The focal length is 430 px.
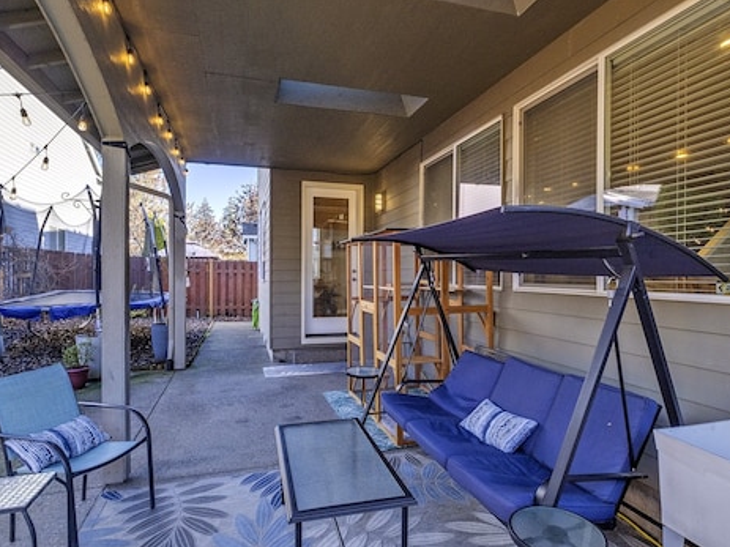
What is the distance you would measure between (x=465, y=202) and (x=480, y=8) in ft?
6.40

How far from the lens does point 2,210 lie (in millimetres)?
5890

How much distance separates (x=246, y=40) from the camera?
3.01 metres

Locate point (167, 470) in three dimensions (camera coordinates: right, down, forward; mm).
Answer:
(-1453, 1449, 3292)

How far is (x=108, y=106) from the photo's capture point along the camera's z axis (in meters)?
2.77

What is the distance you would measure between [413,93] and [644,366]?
288 centimetres

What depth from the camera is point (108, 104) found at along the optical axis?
276 centimetres

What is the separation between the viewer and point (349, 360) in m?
5.68

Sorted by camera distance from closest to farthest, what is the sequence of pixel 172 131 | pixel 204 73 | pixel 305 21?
pixel 305 21 < pixel 204 73 < pixel 172 131

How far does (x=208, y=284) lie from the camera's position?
1213 cm

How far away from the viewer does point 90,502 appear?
2.87 meters

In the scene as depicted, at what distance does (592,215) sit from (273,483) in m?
2.72

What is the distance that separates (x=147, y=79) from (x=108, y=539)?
3.39 m

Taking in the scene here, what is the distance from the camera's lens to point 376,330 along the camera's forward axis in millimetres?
4640

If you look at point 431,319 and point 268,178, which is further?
point 268,178

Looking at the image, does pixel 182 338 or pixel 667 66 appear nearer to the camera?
pixel 667 66

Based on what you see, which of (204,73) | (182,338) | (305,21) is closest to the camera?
(305,21)

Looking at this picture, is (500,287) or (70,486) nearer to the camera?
(70,486)

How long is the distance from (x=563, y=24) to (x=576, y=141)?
2.52 feet

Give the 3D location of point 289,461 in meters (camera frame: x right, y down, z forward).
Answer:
(-0.41, 1.03, 2.44)

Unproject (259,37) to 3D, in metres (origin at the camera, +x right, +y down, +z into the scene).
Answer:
(-0.74, -1.66, 2.97)

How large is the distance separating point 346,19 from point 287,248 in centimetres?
451

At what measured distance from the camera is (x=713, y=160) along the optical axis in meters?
2.02
